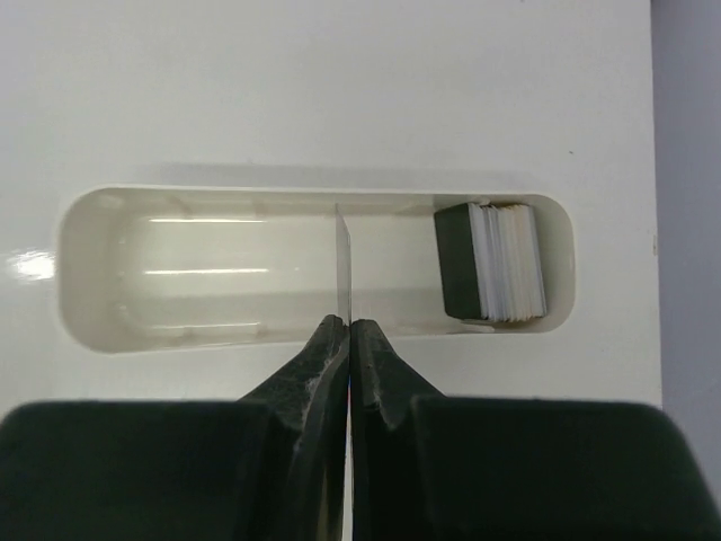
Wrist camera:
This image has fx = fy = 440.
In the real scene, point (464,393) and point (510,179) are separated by 7 inches, point to point.
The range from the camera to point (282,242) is 14 inches.
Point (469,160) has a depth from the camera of 15 inches.
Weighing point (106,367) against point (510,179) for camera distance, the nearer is point (106,367).
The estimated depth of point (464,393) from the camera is 15 inches.
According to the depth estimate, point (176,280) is 13 inches from the camera.
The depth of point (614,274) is 16 inches.
